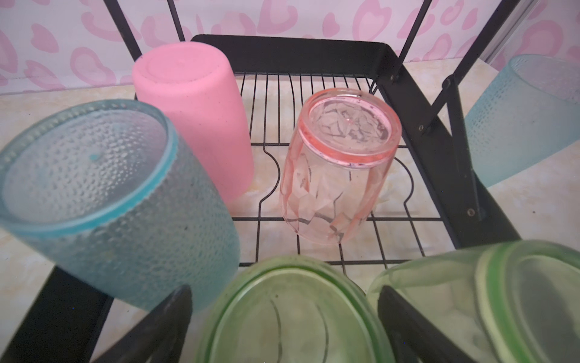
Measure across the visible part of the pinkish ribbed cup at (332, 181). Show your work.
Physical size ~ 11.6 cm
Edges: (313, 242), (361, 91)
Size in pixels = sqrt((361 - 313)**2 + (242 - 91)**2) = 158 px
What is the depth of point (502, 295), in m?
0.07
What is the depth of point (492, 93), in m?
0.18
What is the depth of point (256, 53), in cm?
30.7
